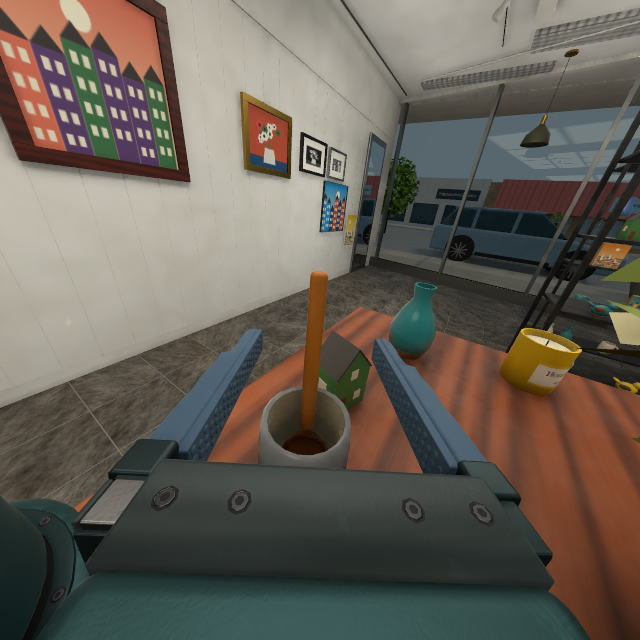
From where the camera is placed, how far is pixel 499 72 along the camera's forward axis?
9.988 ft

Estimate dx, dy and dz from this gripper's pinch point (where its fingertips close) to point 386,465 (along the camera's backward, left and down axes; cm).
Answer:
(-8.6, -7.5, 14.4)

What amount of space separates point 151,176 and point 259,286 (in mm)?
1380

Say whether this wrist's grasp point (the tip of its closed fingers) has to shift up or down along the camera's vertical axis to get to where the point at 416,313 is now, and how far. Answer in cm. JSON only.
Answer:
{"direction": "up", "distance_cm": 2.9}

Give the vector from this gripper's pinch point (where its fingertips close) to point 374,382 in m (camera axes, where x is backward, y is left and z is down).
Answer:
(-0.206, -0.091, 0.085)

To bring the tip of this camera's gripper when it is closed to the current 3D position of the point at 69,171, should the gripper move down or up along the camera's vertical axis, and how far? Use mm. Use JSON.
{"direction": "up", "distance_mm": 831}

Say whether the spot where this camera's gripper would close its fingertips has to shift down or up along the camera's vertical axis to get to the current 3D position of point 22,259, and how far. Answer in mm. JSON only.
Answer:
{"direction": "up", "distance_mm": 339}

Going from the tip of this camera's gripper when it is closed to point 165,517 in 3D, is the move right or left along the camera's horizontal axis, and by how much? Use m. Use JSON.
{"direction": "left", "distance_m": 0.028}

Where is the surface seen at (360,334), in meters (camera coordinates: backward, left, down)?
(-0.511, -0.091, 0.033)

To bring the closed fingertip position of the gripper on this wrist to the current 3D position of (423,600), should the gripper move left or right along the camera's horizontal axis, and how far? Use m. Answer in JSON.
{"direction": "right", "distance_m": 0.018}

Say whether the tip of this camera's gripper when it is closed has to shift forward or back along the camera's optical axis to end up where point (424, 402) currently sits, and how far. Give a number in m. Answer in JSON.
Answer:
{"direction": "back", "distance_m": 0.068}

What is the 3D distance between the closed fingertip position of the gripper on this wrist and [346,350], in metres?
0.12

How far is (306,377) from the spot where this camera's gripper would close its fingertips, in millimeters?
48

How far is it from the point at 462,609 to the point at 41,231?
201.1 cm

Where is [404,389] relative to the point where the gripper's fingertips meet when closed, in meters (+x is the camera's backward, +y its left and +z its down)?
(0.058, -0.042, 0.015)

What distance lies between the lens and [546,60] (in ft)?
9.11

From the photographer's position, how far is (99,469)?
3.518 ft

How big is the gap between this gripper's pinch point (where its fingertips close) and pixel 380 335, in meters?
0.38

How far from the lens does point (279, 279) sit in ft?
9.76

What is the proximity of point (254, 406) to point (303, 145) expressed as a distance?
9.968 ft
